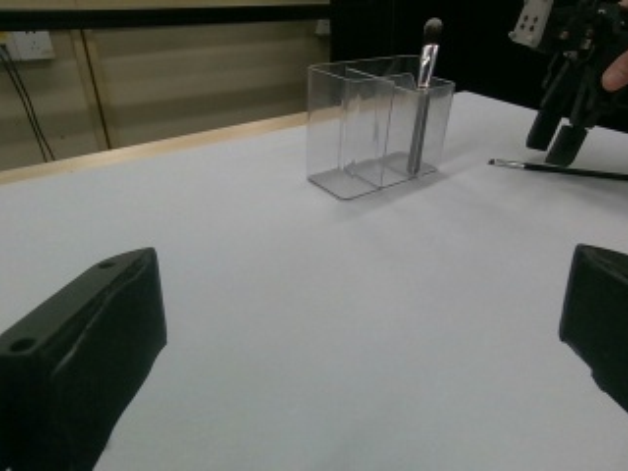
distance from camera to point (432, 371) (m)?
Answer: 0.216 m
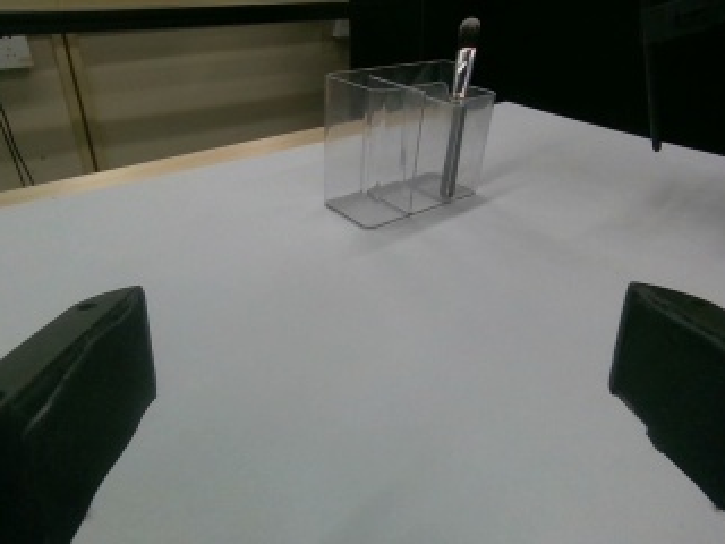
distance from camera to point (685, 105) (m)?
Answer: 0.901 m
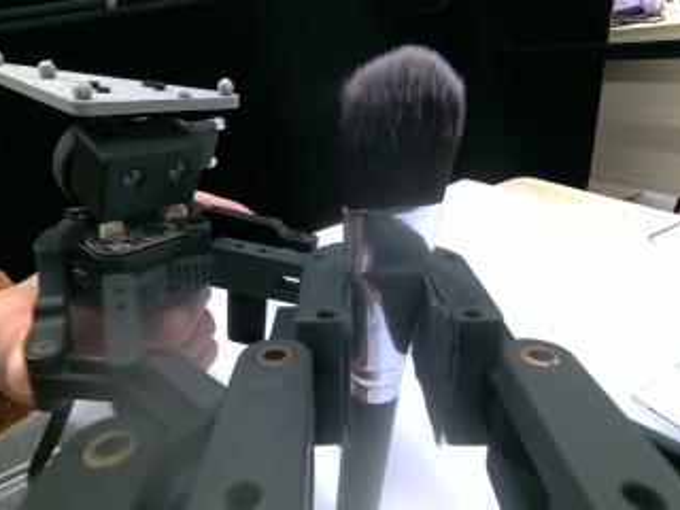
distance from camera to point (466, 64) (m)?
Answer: 1.450 m
